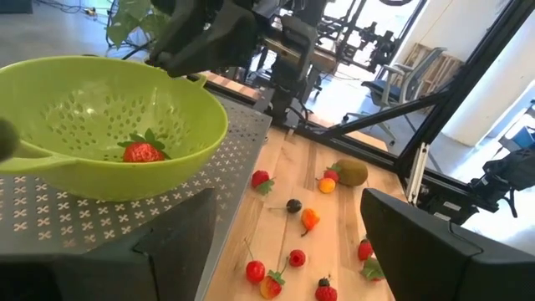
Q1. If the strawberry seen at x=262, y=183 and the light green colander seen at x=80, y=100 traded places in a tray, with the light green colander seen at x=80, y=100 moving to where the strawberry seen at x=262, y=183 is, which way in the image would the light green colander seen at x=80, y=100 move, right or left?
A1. right

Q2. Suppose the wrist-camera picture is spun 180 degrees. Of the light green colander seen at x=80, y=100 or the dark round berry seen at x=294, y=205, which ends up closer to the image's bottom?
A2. the light green colander

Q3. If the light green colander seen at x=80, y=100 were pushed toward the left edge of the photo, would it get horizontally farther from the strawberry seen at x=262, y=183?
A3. yes

